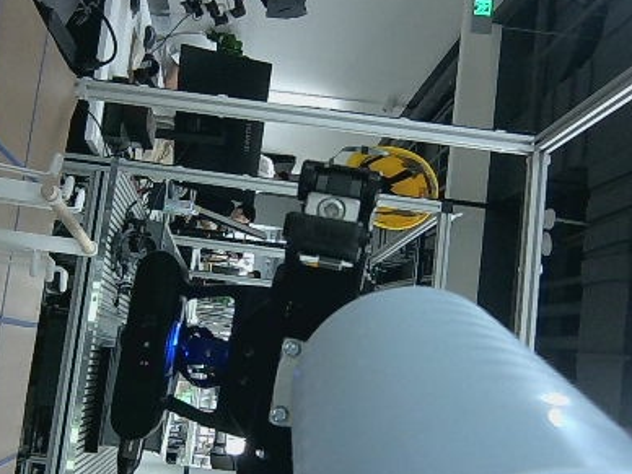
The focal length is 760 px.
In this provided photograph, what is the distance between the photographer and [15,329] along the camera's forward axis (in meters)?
1.22

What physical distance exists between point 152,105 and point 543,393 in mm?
1392

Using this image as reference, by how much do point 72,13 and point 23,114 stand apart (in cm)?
29.4

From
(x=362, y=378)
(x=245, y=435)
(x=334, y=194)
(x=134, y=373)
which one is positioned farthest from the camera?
(x=134, y=373)

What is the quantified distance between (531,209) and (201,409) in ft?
4.04

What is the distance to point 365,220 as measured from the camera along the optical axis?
0.819ft

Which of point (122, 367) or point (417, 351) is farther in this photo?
point (122, 367)

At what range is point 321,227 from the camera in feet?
0.75

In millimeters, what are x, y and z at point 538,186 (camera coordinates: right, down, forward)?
(418, -94, 1486)

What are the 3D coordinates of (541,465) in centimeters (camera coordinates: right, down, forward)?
(3.4, 3.5, 11.7)

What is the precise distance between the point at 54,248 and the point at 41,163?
41.5 centimetres

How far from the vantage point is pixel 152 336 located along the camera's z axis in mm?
335

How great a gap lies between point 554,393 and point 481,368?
0.01m

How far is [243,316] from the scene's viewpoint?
0.31m

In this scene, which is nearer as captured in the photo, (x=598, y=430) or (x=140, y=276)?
(x=598, y=430)

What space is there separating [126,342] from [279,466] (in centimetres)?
11.7

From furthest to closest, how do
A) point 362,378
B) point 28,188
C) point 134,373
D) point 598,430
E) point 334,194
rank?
point 28,188 > point 134,373 > point 334,194 > point 362,378 > point 598,430

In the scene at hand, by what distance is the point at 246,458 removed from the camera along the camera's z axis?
0.26 m

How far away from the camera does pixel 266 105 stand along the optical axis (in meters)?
1.49

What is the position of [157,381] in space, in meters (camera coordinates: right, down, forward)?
(-0.072, 0.066, 0.338)

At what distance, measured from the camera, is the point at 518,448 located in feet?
0.40

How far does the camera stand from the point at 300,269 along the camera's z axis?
0.26 meters
